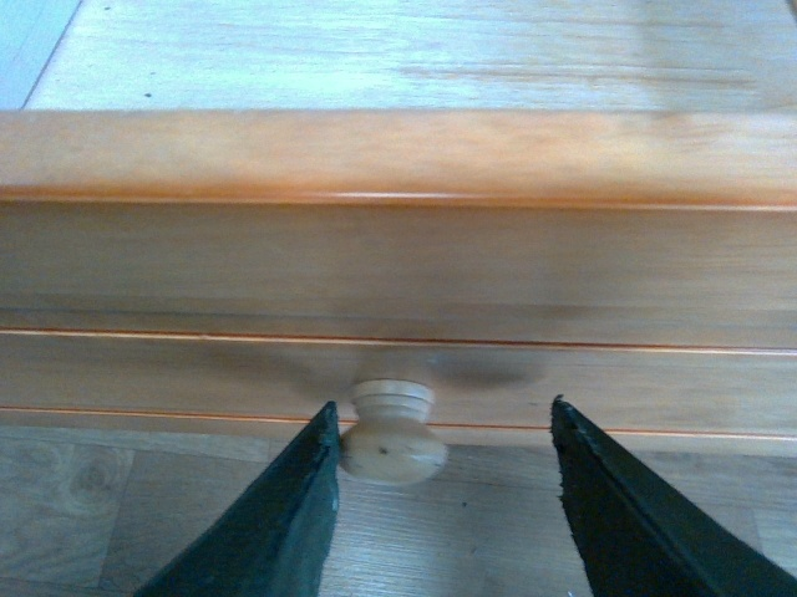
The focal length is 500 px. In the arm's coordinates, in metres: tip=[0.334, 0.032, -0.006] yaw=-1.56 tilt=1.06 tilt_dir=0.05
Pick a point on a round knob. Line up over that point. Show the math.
Round knob: pixel (392, 430)
Spot straight below the gripper: (438, 415)
Error right in the picture ≈ -0.009 m
Error up in the picture ≈ -0.004 m
Picture right, in the arm's axes = (cos(yaw), sin(yaw)) = (cos(-1.56), sin(-1.56)) = (0.011, -1.000)
Picture up, in the arm's axes = (-sin(yaw), cos(yaw)) = (1.000, 0.011)
Move = error right * picture right + error up * picture up = -0.009 * (0.011, -1.000) + (-0.004) * (1.000, 0.011) = (-0.004, 0.009) m
Target = tip + move = (0.334, 0.032) + (-0.004, 0.009) = (0.330, 0.041) m
Length of the move = sqrt((-0.004)^2 + 0.009^2) = 0.010 m
Lined up to begin with (within 0.02 m)? 0.010 < 0.02, so yes
